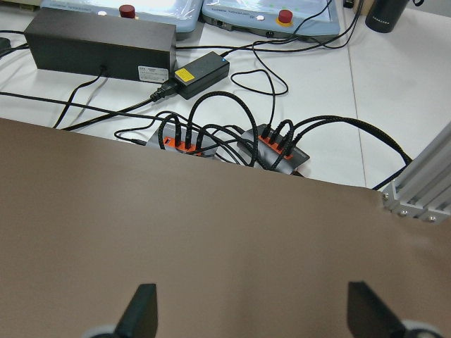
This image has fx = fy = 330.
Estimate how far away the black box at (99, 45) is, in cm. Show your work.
True size ≈ 9.5 cm
Edges: (96, 74), (103, 15)
Size in pixels = √((103 - 96)² + (74 - 15)²) = 59 px
Depth = focal length × true size / size in pixels = 330 × 9.5 / 59 = 53.1 cm
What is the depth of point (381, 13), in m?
0.730
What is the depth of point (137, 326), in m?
0.119
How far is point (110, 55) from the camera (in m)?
0.512
